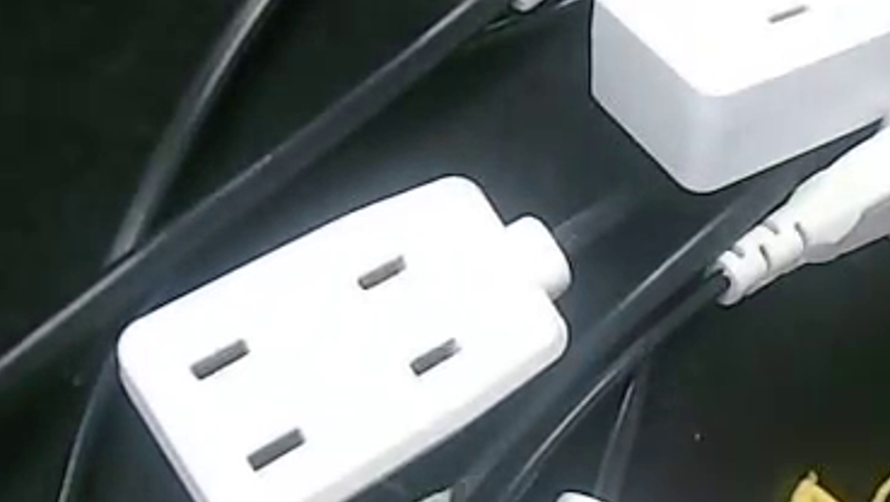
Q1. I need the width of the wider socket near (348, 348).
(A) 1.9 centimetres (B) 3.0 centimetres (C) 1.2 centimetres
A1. B

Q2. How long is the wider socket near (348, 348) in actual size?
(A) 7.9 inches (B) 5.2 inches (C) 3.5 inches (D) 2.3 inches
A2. D

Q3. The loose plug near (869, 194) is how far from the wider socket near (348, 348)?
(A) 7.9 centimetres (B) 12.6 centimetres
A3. A

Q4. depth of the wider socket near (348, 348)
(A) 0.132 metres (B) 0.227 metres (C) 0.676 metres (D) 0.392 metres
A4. A

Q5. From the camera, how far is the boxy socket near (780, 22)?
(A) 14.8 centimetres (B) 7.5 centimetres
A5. A

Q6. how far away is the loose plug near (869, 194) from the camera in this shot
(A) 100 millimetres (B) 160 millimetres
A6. B

